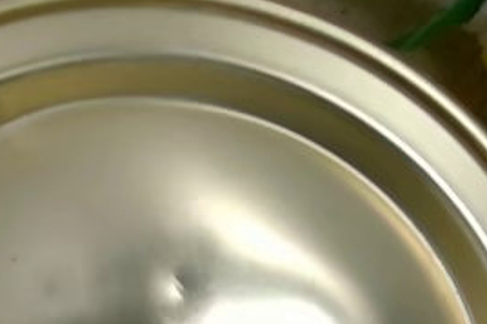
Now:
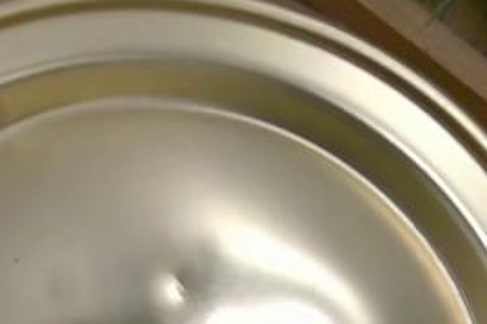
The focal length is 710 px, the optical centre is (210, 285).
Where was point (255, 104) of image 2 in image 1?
moved
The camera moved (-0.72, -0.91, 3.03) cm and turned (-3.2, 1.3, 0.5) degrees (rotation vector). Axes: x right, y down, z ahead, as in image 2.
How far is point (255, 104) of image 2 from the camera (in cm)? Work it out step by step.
Same point in image 1: it moved, so can't triangulate
Depth by eye ≈ 12.9 cm
